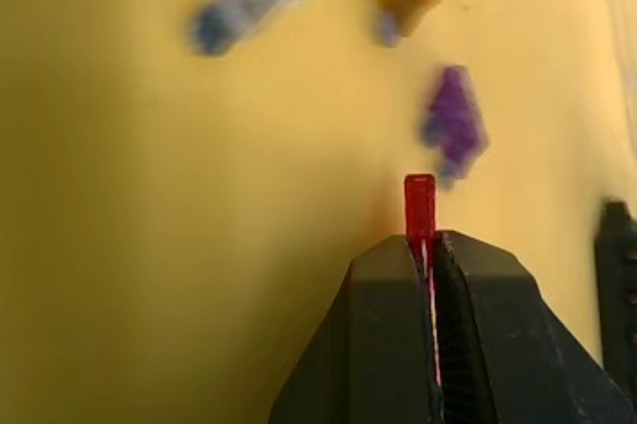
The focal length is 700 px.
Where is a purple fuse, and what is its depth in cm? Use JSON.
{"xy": [451, 126], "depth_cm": 13.6}
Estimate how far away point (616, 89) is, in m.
0.32
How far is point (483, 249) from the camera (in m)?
0.10
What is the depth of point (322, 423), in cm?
6.5
